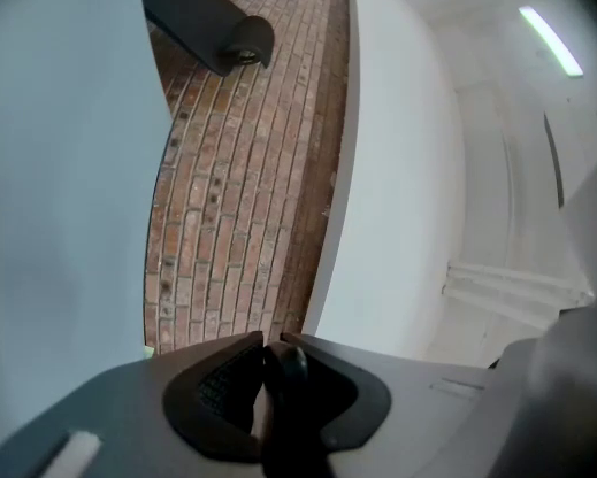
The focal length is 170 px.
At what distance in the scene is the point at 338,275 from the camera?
0.669 m

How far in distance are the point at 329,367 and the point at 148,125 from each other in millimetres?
582

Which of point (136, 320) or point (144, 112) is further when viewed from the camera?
point (136, 320)

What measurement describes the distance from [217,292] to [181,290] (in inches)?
5.43

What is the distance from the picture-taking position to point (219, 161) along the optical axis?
0.551 m

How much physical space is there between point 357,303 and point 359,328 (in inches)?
5.80

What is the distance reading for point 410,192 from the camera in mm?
869

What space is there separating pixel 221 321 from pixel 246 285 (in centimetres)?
18.3

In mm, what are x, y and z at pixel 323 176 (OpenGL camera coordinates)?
(116, 278, -763)

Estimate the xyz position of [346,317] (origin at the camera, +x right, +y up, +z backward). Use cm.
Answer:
(22.0, -34.2, -72.1)

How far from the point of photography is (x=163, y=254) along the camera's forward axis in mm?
486

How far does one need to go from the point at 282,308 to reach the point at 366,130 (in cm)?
85.9

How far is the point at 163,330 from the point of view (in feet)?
1.613

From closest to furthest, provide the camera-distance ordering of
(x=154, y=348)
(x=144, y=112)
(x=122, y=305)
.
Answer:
(x=144, y=112), (x=122, y=305), (x=154, y=348)

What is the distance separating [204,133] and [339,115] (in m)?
0.647

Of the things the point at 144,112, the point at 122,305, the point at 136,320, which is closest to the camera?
the point at 144,112

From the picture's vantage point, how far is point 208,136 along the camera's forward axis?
0.523 m

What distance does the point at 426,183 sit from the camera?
96.3 cm

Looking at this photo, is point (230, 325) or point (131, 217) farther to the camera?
point (230, 325)

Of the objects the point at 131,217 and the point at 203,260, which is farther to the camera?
the point at 203,260

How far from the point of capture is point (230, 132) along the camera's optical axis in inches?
21.99

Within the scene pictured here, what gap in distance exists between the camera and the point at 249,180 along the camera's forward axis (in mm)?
611

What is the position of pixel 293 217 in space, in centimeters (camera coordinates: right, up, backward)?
(-1.8, 8.7, -71.2)
